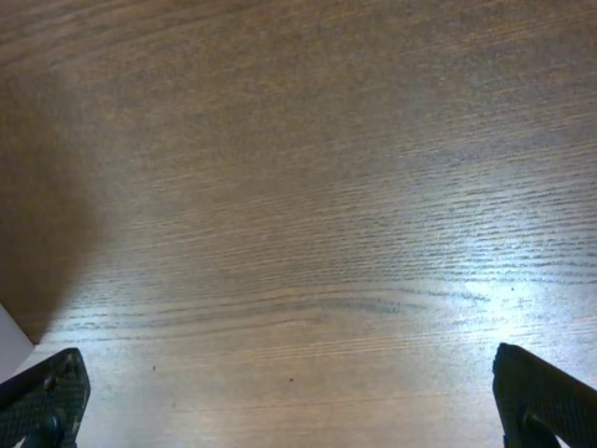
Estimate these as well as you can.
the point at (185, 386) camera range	27.7 cm
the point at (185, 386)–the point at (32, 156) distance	17.6 cm
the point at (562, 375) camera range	7.9 cm
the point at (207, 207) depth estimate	21.1 cm
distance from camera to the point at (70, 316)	25.4 cm
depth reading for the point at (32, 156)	20.3 cm
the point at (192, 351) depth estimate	26.1 cm
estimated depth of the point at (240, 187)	20.5 cm
